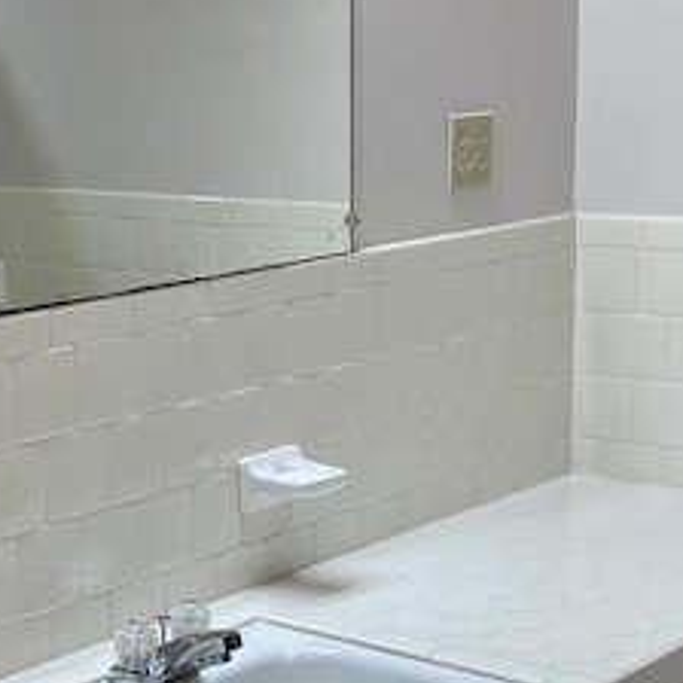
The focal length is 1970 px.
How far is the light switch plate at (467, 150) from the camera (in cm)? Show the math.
Edges: (470, 111), (470, 189)
Actual size ≈ 12.1 cm
Apparent size = 189 - 111 = 78 px
Depth = focal length × actual size / apparent size = 1970 × 12.1 / 78 = 305.6 cm
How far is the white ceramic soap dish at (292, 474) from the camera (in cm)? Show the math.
Edges: (239, 489), (346, 471)
Actual size ≈ 14.7 cm
Apparent size = √((346 - 239)² + (489 - 471)²) = 109 px
Depth = focal length × actual size / apparent size = 1970 × 14.7 / 109 = 265.7 cm
